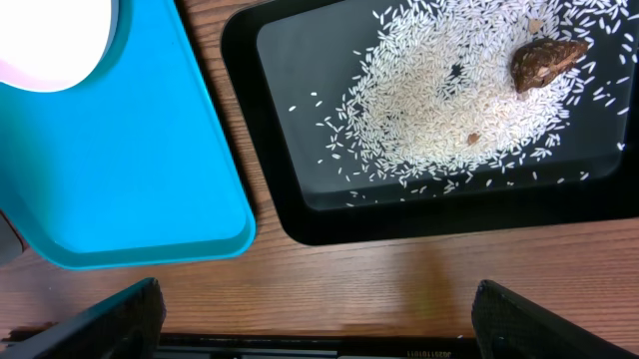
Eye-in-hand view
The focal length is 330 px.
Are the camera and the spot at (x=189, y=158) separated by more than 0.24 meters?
yes

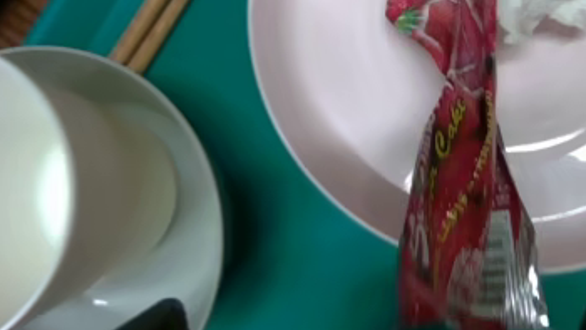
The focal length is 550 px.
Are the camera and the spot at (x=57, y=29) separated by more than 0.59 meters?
no

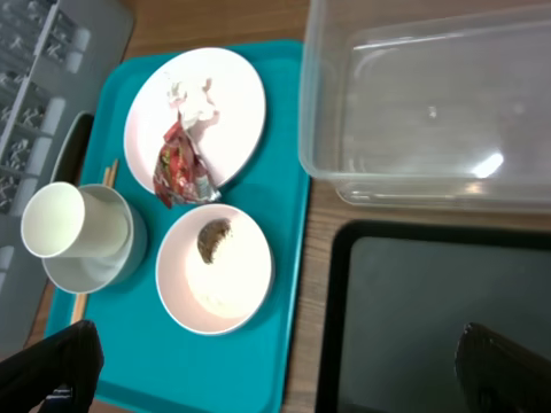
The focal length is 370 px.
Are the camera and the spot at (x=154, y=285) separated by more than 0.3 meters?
yes

